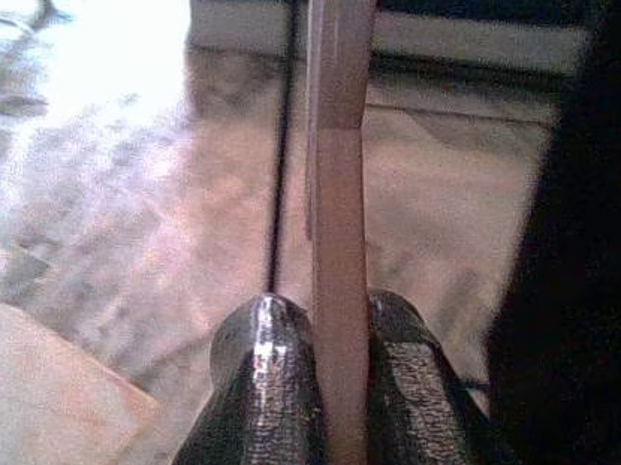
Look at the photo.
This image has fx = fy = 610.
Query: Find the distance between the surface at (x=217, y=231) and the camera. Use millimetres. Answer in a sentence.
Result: The camera is separated from the surface at (x=217, y=231) by 1044 mm.
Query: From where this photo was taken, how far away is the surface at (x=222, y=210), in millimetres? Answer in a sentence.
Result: The surface at (x=222, y=210) sits 1078 mm from the camera.
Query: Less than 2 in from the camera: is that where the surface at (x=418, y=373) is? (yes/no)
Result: no
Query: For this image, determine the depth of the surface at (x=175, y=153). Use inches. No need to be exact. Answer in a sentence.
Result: Measured from the camera, the surface at (x=175, y=153) is 46 in away.
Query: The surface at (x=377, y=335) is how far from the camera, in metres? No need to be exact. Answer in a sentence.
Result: Relative to the camera, the surface at (x=377, y=335) sits at a depth of 0.07 m.
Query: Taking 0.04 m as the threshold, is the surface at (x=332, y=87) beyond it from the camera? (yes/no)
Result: yes
